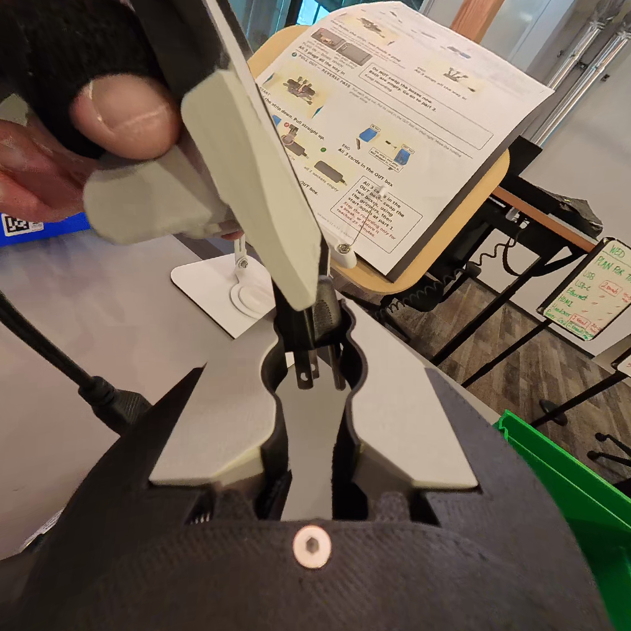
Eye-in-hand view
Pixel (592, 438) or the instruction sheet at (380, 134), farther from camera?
Pixel (592, 438).

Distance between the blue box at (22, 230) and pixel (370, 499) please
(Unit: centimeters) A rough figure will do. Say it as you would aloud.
Forty-nine centimetres.

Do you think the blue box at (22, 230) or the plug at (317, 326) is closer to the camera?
The plug.

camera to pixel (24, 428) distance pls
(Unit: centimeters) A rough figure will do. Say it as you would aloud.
Twenty-four centimetres.

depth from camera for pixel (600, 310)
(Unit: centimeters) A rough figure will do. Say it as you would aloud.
One hundred seventeen centimetres.

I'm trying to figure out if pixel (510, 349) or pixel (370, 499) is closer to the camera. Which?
Pixel (370, 499).

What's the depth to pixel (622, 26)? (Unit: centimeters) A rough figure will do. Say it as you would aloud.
Two hundred eighty-eight centimetres.

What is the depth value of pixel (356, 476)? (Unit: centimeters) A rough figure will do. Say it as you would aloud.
Seven centimetres.

